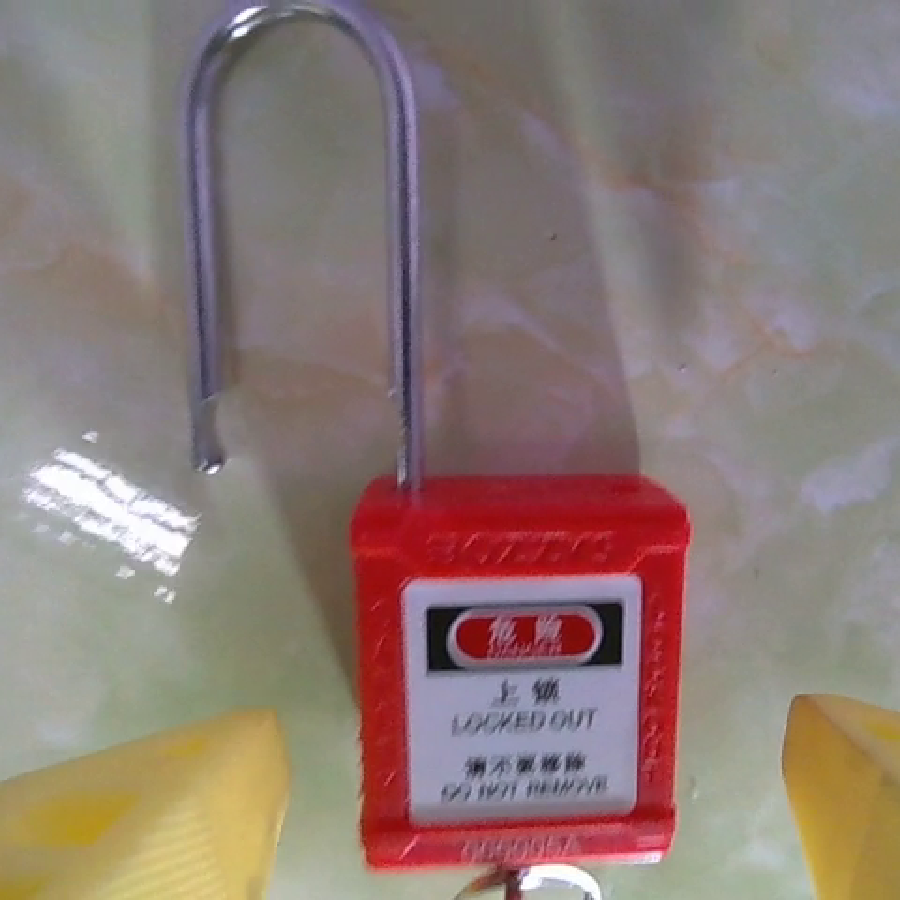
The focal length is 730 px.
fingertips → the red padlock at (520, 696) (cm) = 1.2
